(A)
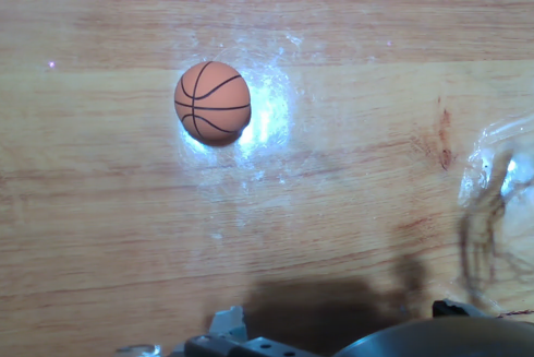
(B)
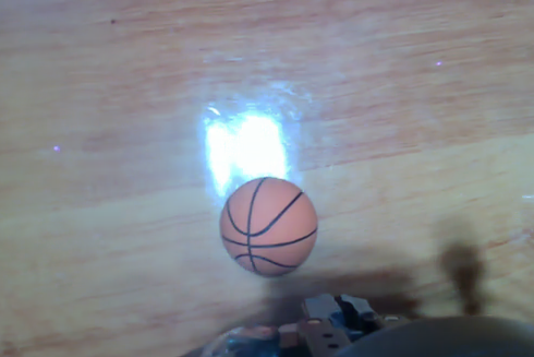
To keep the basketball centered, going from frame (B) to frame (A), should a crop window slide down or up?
up
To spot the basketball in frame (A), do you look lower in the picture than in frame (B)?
no
